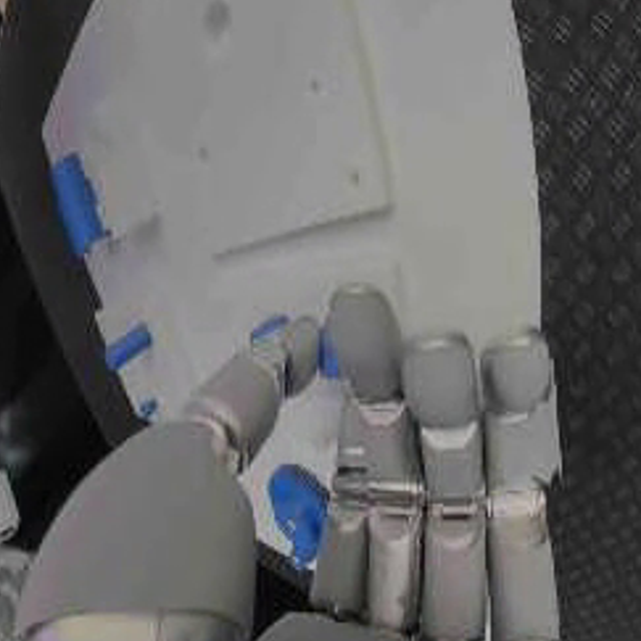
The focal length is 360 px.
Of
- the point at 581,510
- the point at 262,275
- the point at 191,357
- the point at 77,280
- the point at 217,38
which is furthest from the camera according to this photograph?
the point at 77,280

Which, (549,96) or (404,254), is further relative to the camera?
(404,254)

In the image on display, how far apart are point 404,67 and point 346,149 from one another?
3.0 centimetres

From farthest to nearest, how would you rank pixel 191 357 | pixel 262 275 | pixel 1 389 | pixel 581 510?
pixel 1 389 > pixel 191 357 > pixel 262 275 > pixel 581 510

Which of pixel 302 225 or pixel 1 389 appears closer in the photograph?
pixel 302 225

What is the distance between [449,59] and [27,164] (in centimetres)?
47.1

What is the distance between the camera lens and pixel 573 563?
124 mm

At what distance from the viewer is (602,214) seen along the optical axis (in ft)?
0.30

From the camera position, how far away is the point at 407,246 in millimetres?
131

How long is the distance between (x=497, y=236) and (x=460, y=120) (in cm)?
3.2

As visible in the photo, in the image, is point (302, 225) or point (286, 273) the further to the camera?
point (286, 273)

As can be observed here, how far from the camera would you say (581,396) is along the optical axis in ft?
0.36

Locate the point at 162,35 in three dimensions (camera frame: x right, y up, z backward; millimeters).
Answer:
(-75, 117, -155)

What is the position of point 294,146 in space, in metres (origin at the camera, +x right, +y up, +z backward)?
(-0.009, 0.054, -0.136)

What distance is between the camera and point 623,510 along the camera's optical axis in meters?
0.11

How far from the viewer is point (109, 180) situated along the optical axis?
0.711ft

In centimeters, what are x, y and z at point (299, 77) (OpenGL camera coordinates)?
(-0.7, 7.1, -12.5)

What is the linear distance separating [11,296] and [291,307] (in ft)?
1.99

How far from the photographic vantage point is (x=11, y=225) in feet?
1.56

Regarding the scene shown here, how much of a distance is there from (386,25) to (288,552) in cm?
27.3

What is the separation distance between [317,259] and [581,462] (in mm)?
124

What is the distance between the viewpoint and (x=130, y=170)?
0.20m

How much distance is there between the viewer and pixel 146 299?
245mm
